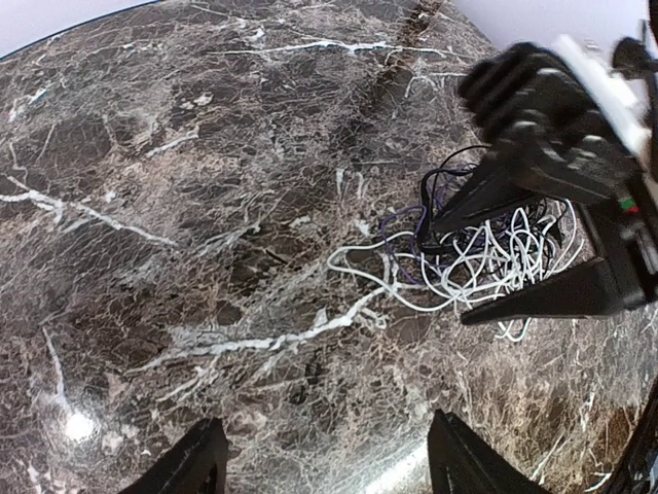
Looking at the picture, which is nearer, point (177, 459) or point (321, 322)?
point (177, 459)

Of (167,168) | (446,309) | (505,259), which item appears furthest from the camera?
(505,259)

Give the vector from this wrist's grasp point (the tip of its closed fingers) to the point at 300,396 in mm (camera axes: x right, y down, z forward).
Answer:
(-15, 37, 112)

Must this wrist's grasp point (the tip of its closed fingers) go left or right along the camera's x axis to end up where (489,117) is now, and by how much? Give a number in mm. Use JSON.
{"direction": "right", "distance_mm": 34}

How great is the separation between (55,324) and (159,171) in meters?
0.128

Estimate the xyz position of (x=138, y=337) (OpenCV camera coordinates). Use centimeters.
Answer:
(-11.0, 5.4, 19.0)

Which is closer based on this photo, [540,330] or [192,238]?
[192,238]

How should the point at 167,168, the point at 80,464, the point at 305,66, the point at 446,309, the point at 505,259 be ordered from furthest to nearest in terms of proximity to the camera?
1. the point at 305,66
2. the point at 505,259
3. the point at 446,309
4. the point at 167,168
5. the point at 80,464

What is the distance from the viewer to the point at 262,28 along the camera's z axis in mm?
308

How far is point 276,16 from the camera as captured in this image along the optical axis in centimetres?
32.0

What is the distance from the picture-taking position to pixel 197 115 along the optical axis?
0.829 ft

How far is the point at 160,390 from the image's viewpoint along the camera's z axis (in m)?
0.183

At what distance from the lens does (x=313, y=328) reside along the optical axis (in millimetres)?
221

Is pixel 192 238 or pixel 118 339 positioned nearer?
pixel 118 339

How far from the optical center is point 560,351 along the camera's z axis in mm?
271

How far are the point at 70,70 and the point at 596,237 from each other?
387 millimetres

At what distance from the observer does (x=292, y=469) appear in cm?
18.6

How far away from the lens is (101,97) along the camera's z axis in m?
0.235

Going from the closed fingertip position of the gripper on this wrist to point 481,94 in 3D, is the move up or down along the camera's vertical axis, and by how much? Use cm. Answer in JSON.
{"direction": "up", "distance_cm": 8.9}

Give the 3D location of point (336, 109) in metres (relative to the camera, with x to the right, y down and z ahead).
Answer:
(0.014, -0.120, 0.291)

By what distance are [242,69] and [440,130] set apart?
0.641 feet

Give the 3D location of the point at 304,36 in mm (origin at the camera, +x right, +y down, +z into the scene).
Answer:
(-16, -217, 318)

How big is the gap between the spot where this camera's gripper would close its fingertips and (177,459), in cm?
4.4

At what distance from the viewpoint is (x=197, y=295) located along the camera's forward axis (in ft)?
0.685

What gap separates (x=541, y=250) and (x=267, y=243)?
253 millimetres

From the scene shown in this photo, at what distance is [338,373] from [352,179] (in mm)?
143

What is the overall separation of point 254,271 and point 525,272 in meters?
0.233
